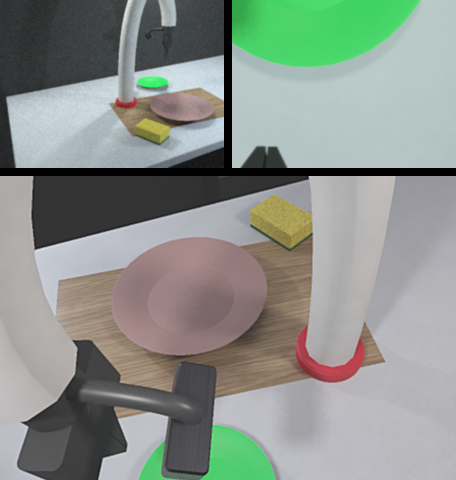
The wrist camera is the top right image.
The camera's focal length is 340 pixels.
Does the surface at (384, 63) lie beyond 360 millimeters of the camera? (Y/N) N.
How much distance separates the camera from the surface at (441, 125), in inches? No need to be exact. Estimated at 11 inches.
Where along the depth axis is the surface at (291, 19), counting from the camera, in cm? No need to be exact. I'd say 23 centimeters.
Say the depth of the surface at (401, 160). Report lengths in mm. Maybe 288 millimeters.
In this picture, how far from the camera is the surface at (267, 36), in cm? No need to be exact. The camera is 22 centimeters from the surface at (267, 36).
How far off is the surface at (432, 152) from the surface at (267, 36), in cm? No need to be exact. ~16 centimeters
